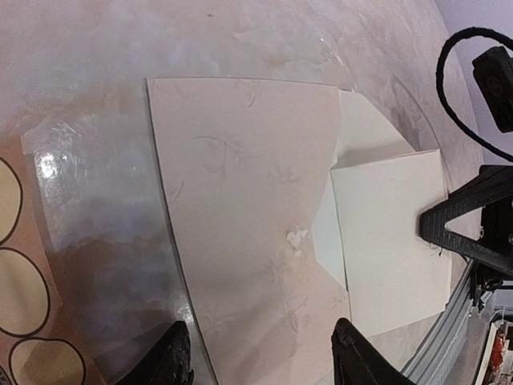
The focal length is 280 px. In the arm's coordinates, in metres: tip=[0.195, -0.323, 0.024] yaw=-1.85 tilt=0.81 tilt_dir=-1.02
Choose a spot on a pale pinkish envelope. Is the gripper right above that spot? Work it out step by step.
Pale pinkish envelope: at (246, 146)
Where the gripper would land: (235, 320)
Error right in the image ≈ 0.005 m
Error up in the image ≈ 0.073 m
Image right, in the arm's axes = (cos(yaw), sin(yaw)) = (cos(-1.85), sin(-1.85)) = (-0.276, -0.961)
Image up, in the arm's axes = (-sin(yaw), cos(yaw)) = (0.961, -0.276)
Move = error right * image right + error up * image up = 0.005 * (-0.276, -0.961) + 0.073 * (0.961, -0.276) = (0.069, -0.025) m
New position = tip + move = (0.195, -0.323) + (0.069, -0.025) = (0.264, -0.348) m
Distance to move = sqrt(0.069^2 + (-0.025)^2) = 0.073 m
Lined up (within 0.02 m)? 0.073 >= 0.02, so no
